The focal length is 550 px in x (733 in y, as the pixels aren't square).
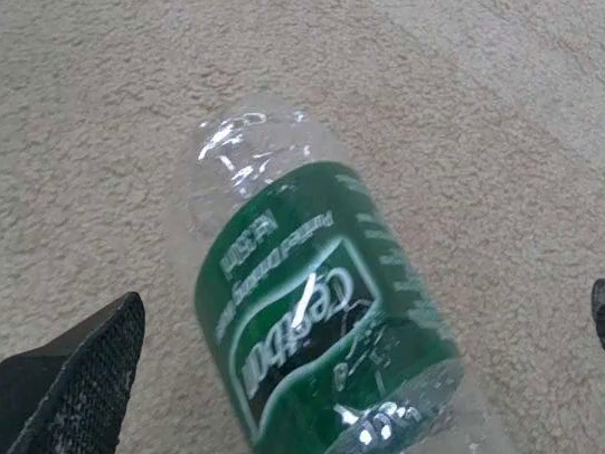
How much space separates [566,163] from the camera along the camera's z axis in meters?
0.243

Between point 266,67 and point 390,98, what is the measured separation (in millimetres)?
60

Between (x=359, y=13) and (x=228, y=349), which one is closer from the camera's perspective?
(x=228, y=349)

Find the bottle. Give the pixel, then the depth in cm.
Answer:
(311,315), 12.5 cm

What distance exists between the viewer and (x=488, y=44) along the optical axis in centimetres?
28.1

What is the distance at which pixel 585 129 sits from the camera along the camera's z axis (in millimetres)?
254

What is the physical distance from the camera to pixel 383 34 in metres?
0.282

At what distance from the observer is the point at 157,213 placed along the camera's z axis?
22.2 cm

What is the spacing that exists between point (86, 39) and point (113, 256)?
10.4 centimetres

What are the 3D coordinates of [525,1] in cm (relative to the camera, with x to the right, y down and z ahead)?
(12.2, -9.2, 29.9)

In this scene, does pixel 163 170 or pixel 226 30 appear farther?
pixel 226 30

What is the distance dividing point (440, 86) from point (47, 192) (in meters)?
0.179

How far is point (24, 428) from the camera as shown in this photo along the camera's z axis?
0.266 feet

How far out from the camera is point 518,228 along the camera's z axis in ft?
0.736

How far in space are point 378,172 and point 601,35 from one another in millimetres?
148

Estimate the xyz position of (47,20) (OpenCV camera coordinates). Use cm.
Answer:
(-12.5, -7.5, 27.9)

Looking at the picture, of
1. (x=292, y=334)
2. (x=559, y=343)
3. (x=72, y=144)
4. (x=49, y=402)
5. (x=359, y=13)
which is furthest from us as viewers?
(x=359, y=13)

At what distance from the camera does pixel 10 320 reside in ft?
0.636
